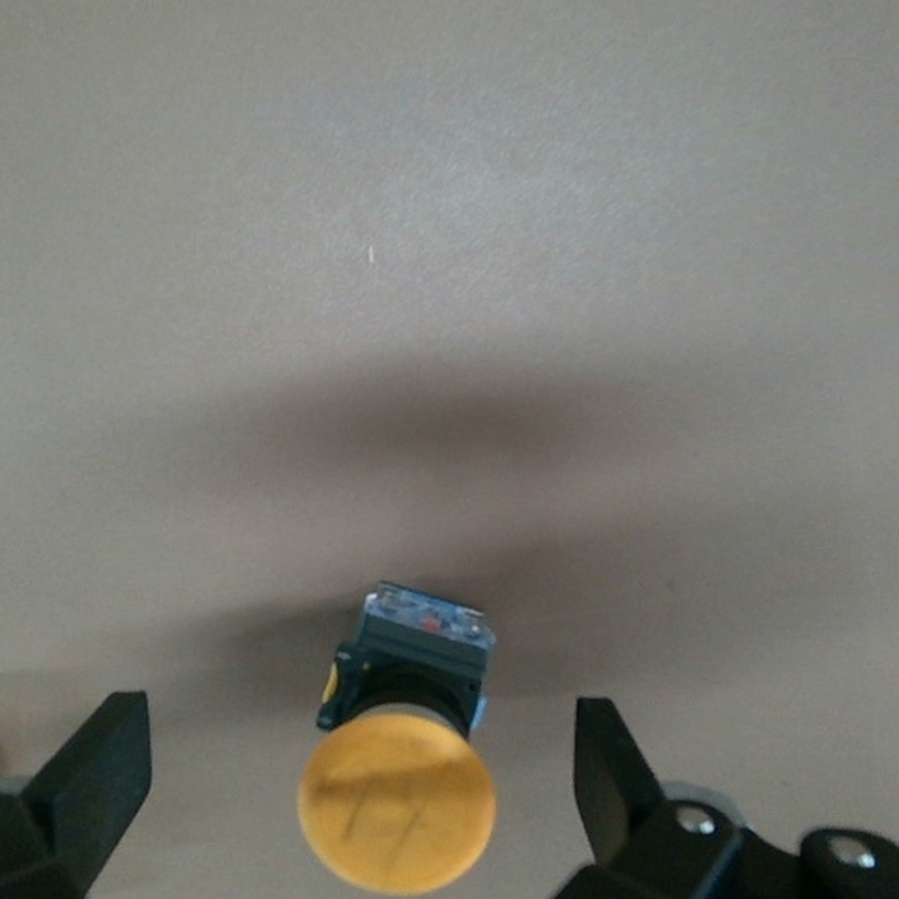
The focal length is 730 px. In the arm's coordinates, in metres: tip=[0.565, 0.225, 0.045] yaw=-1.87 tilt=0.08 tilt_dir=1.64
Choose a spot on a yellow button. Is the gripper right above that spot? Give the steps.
Yellow button: at (397, 795)
Going straight down, the gripper lands at: (369, 716)
Gap right in the image ~ 0.008 m
Gap up in the image ~ -0.003 m
Image right, in the arm's axes = (cos(yaw), sin(yaw)) = (cos(-1.87), sin(-1.87)) = (-0.295, -0.956)
Image up, in the arm's axes = (-sin(yaw), cos(yaw)) = (0.956, -0.295)
Move = gap right * image right + gap up * image up = 0.008 * (-0.295, -0.956) + (-0.003) * (0.956, -0.295) = (-0.005, -0.007) m
New position = tip + move = (0.565, 0.225) + (-0.005, -0.007) = (0.560, 0.218) m
Distance to move = sqrt((-0.005)**2 + (-0.007)**2) = 0.009 m
Lined up (within 0.02 m)? 0.009 < 0.02, so yes
